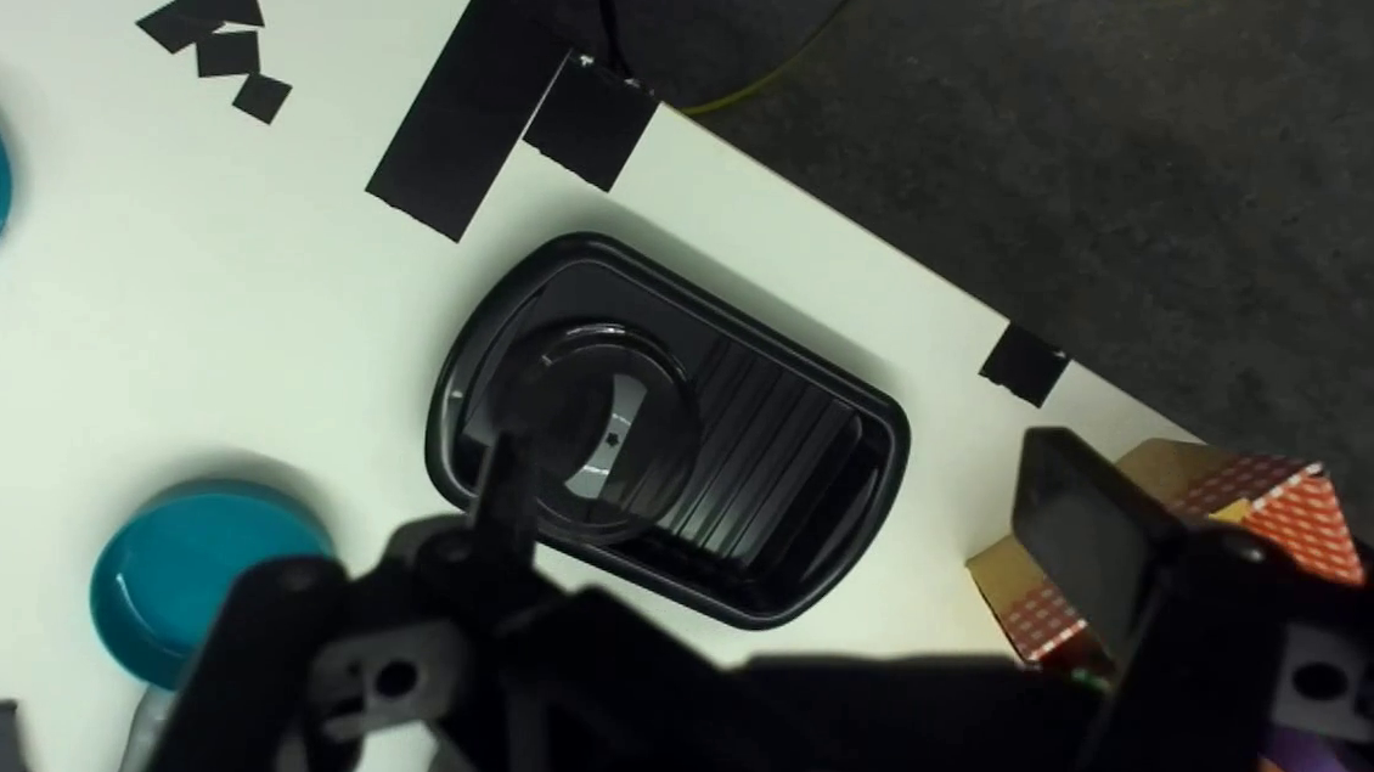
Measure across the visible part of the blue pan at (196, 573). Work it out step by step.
Actual size ~ 11.5 cm
Edge pixels: (104, 645), (281, 492)
Size in pixels = sqrt((281 - 104)**2 + (645 - 492)**2) = 234 px
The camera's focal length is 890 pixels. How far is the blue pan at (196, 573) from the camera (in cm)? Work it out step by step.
Depth = focal length * actual size / size in pixels = 890 * 11.5 / 234 = 43.7 cm
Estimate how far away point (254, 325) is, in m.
0.430
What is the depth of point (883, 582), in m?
0.527
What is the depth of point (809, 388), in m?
0.469
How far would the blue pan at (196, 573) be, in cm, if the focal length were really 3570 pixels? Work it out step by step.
Depth = focal length * actual size / size in pixels = 3570 * 11.5 / 234 = 175.4 cm
